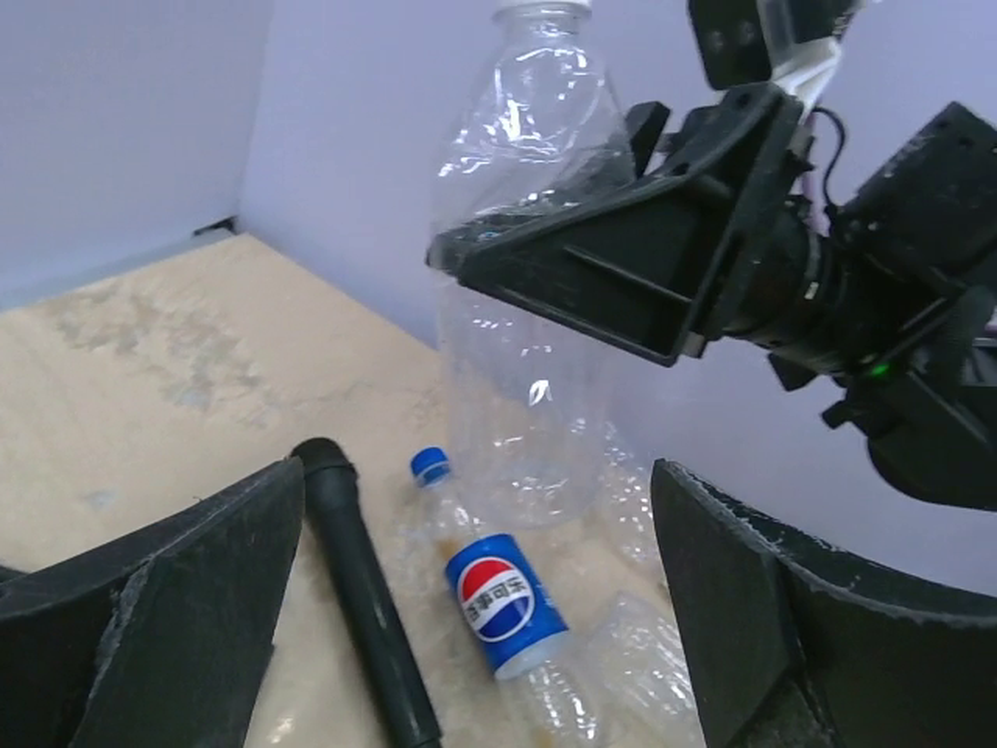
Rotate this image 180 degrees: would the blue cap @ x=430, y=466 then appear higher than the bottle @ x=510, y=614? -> No.
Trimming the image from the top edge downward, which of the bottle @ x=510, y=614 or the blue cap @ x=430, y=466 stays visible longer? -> The bottle.
